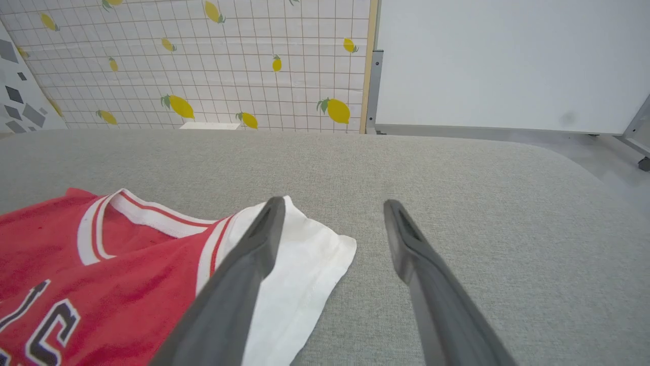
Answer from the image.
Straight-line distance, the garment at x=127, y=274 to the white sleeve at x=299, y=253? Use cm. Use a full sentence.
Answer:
A straight line from the garment at x=127, y=274 to the white sleeve at x=299, y=253 would be 12.3 cm long.
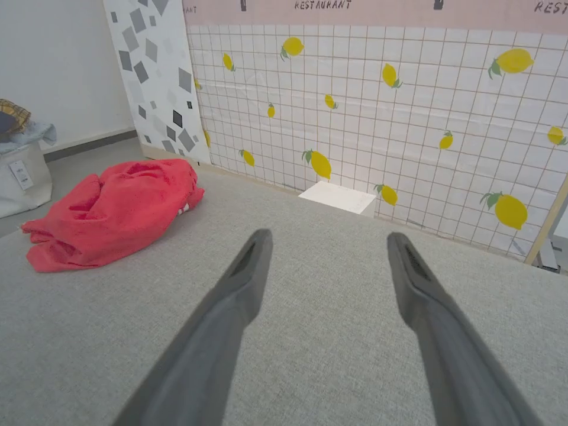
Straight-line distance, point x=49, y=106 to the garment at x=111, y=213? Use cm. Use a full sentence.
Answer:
A straight line from point x=49, y=106 to the garment at x=111, y=213 would be 173.8 cm long.
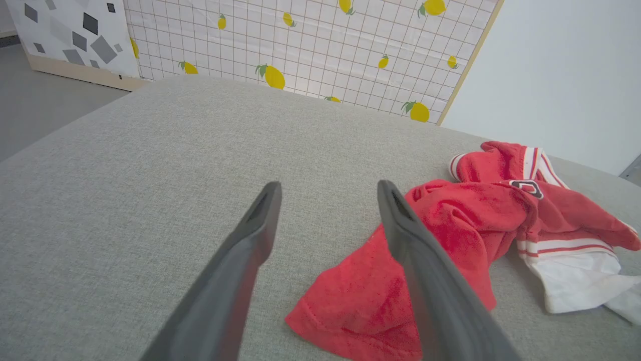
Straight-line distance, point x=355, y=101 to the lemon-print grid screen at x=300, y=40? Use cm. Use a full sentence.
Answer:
A straight line from point x=355, y=101 to the lemon-print grid screen at x=300, y=40 would be 29.5 cm long.
